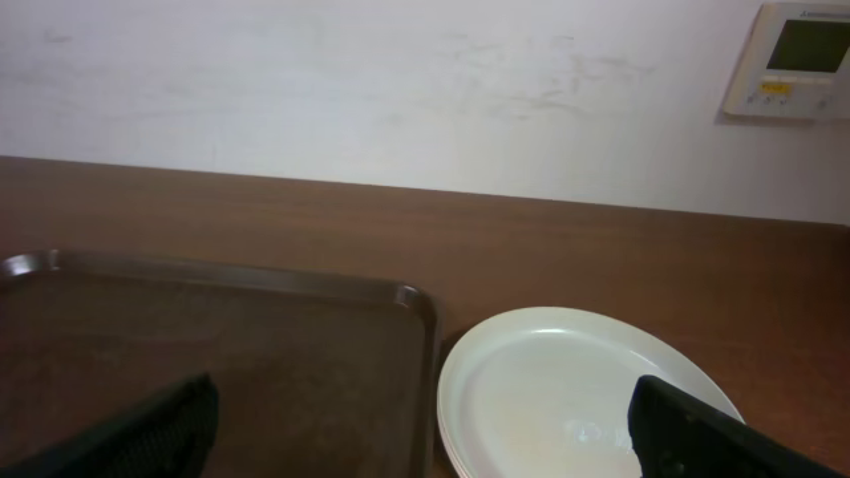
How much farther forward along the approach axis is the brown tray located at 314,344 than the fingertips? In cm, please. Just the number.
20.7
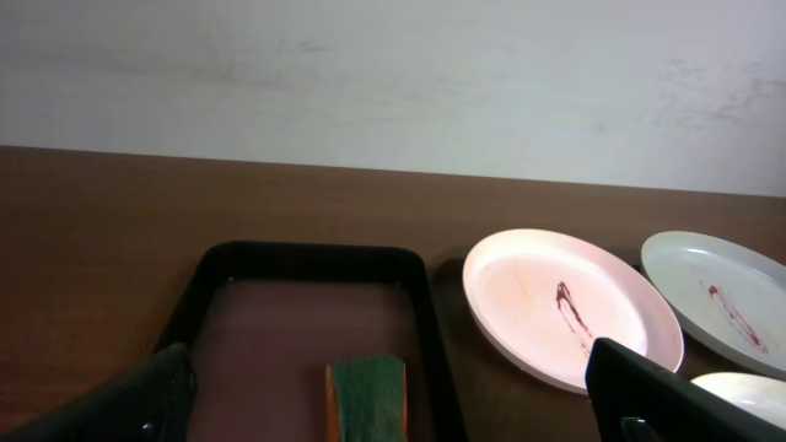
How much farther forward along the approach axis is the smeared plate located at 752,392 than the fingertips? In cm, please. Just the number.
13.9
